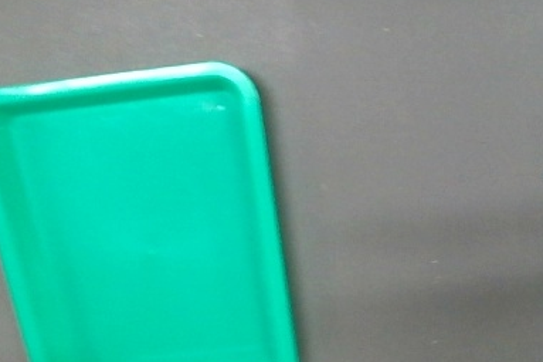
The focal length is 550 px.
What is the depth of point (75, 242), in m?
0.539
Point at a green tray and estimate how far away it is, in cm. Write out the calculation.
Position in the image: (124, 182)
Edges: (3, 264), (276, 224)
Size in the image = sqrt((276 - 3)**2 + (264 - 224)**2) = 276 px
Real size ~ 26.3 cm
Distance from the camera = focal length * real size / size in the image = 550 * 26.3 / 276 = 52.4 cm
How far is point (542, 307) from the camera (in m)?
0.558
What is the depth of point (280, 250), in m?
0.512
